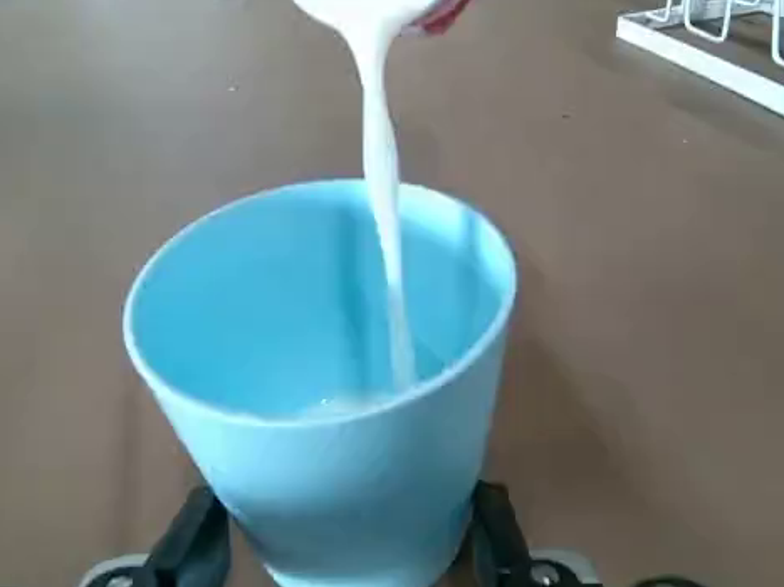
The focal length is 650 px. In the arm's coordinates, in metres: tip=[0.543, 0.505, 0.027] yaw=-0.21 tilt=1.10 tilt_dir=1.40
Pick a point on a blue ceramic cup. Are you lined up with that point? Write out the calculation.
Blue ceramic cup: pixel (326, 379)
Where the gripper would land, going straight down: (365, 564)
Gap right in the image ≈ -0.009 m
Gap up in the image ≈ 0.036 m
Image right, in the arm's axes = (cos(yaw), sin(yaw)) = (cos(-0.21), sin(-0.21)) = (0.978, -0.208)
Image up, in the arm's axes = (-sin(yaw), cos(yaw)) = (0.208, 0.978)
Move = gap right · image right + gap up · image up = -0.009 · (0.978, -0.208) + 0.036 · (0.208, 0.978) = (-0.001, 0.037) m
Target = tip + move = (0.543, 0.505) + (-0.001, 0.037) = (0.542, 0.542) m
Distance to move = √((-0.001)² + 0.037²) = 0.037 m
Lined up (within 0.02 m)? 0.037 ≥ 0.02, so no
